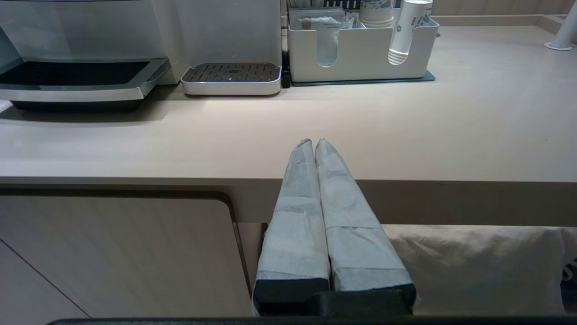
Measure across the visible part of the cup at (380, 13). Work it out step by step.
True size ≈ 6.5 cm
Endpoints: (359, 13), (392, 13)
Apparent size = 392 - 359 = 33 px
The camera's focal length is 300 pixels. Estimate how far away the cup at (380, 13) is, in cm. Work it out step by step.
Depth = focal length × true size / apparent size = 300 × 6.5 / 33 = 59.1 cm
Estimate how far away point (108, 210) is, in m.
0.431
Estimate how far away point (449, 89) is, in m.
0.568
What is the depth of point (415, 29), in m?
0.532
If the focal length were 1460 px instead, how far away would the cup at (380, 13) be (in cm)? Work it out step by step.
Depth = focal length × true size / apparent size = 1460 × 6.5 / 33 = 287.6 cm
